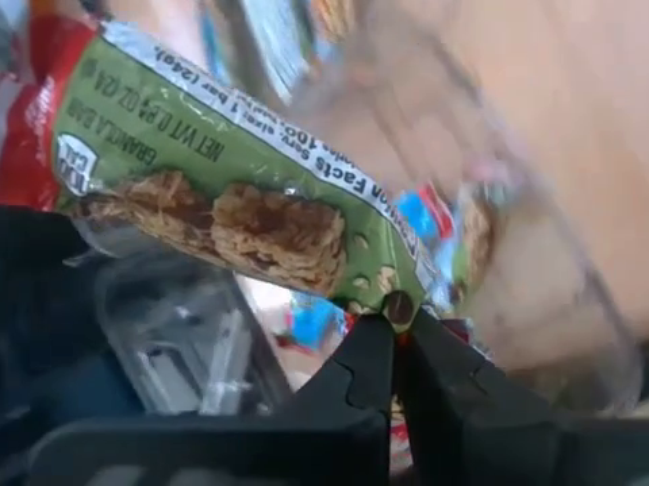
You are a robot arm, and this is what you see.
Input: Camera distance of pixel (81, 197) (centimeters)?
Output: 9.9
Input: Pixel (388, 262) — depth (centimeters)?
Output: 9.0
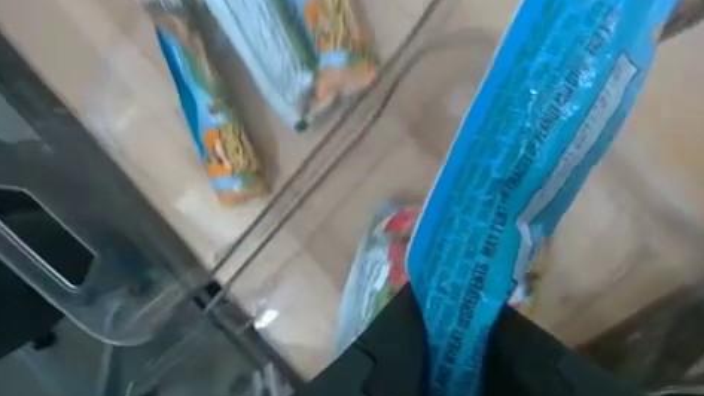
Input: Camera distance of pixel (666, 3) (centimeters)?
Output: 6.9
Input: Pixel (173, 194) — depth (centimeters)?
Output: 35.0
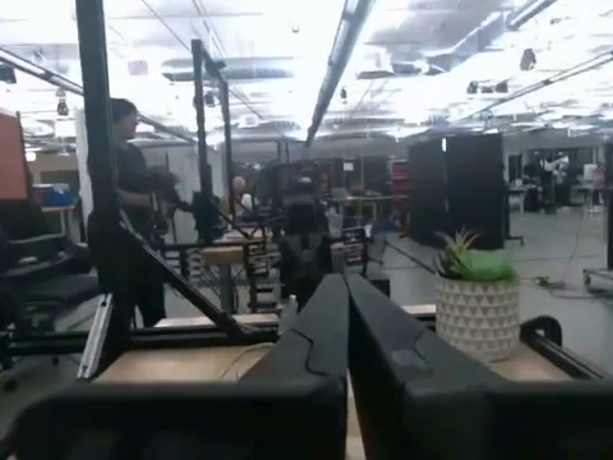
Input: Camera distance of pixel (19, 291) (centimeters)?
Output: 79.1
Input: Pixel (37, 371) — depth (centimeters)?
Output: 267.9
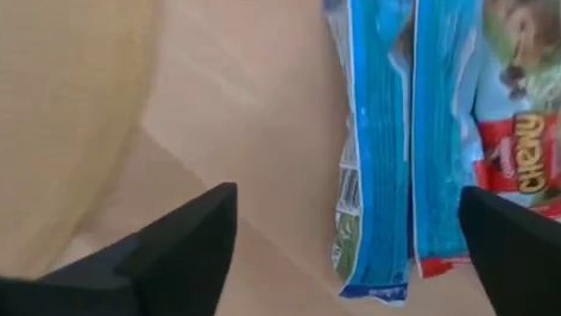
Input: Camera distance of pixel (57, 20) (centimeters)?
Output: 15.9
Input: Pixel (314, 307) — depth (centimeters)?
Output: 16.5
